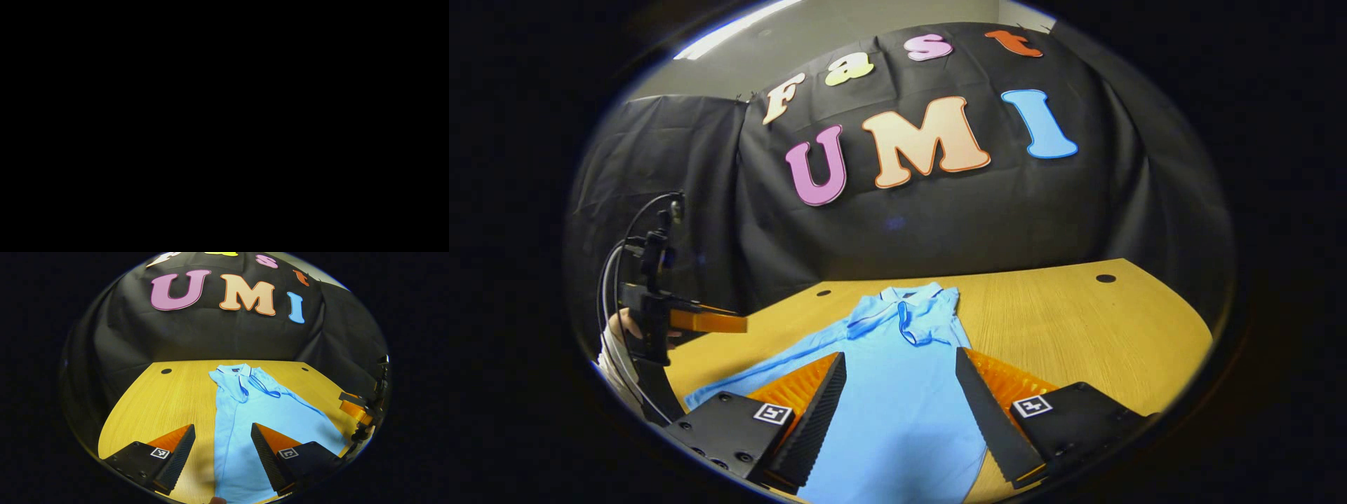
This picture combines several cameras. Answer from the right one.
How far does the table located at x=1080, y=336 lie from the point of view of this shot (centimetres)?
It's 23.1 centimetres away.
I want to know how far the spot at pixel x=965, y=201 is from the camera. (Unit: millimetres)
The spot at pixel x=965, y=201 sits about 600 millimetres away.
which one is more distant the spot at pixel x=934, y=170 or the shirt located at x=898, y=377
The more distant is the spot at pixel x=934, y=170.
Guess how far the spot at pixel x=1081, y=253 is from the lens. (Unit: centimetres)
It's roughly 50.3 centimetres from the lens.
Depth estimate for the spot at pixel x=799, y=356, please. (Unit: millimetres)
The spot at pixel x=799, y=356 sits about 337 millimetres away.
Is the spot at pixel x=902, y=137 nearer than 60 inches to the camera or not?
Yes
